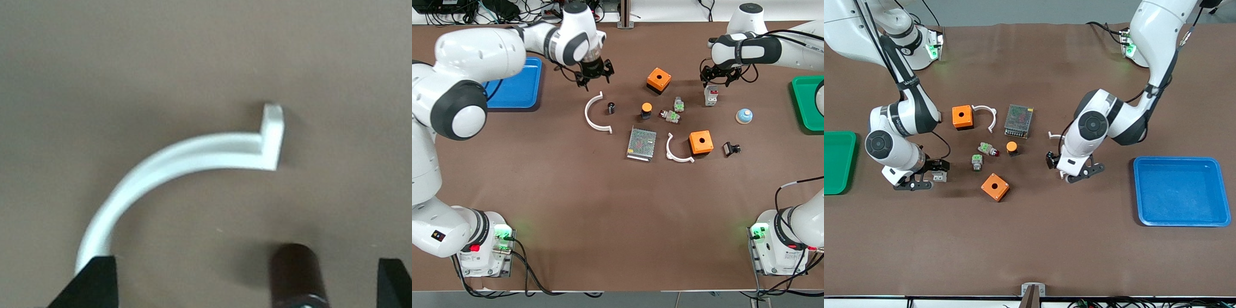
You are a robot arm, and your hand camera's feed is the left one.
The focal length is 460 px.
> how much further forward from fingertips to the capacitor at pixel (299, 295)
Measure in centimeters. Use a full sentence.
The gripper's remaining advance to be level with the capacitor at pixel (299, 295) is 5.0 cm.
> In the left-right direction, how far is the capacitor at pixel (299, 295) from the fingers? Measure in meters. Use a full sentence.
The arm's lateral step to align the jaws with the capacitor at pixel (299, 295) is 0.021 m to the right.
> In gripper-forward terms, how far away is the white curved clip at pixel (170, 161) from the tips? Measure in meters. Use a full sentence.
To be level with the white curved clip at pixel (170, 161), the gripper must still advance 0.058 m.
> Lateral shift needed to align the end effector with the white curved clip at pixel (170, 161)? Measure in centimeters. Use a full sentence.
For the fingers to line up with the white curved clip at pixel (170, 161), the hand should shift 4.0 cm to the left.
